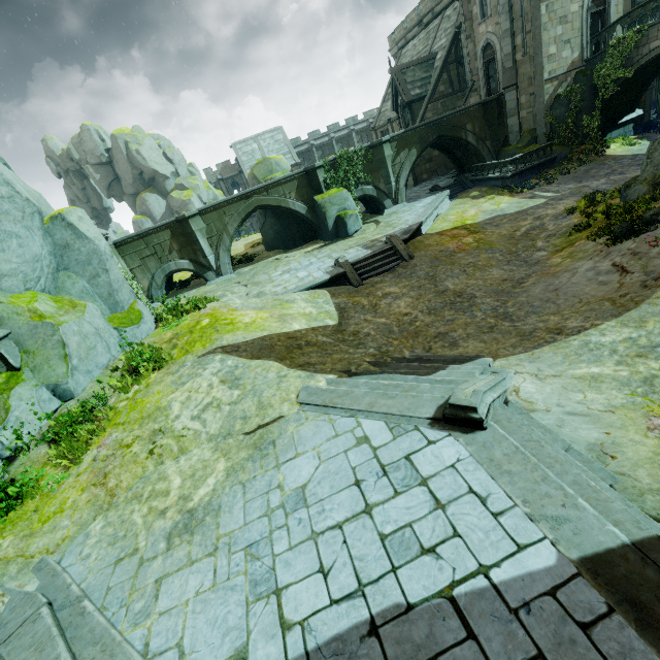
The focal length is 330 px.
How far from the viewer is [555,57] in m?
22.3

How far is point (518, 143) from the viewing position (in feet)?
82.9

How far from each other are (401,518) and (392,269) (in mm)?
13258

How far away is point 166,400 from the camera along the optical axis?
9.09m

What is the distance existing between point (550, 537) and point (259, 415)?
19.3 ft

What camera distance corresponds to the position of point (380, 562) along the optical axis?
4309mm

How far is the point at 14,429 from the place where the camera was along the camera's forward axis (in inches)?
326

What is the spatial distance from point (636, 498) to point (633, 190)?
14467mm

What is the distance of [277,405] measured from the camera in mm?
7969

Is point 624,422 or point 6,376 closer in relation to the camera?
point 624,422

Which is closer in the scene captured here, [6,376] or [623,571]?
[623,571]

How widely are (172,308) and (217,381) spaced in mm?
8575

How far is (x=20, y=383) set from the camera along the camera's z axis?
9.63 meters

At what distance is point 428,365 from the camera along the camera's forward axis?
8.48 metres

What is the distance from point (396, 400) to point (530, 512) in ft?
9.73

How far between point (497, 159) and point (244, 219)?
801 inches

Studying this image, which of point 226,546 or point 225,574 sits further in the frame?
point 226,546

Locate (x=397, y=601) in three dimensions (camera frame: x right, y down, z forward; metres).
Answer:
(0.80, 3.20, 3.88)

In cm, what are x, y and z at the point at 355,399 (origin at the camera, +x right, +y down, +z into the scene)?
(56, 153, 727)

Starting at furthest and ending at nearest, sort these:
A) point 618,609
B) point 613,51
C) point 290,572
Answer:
point 613,51
point 290,572
point 618,609

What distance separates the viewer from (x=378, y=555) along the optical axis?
440 cm

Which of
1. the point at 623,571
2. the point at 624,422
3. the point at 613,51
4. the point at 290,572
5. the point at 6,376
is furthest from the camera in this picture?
the point at 613,51

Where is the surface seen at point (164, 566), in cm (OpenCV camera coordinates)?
(-267, 382, 532)
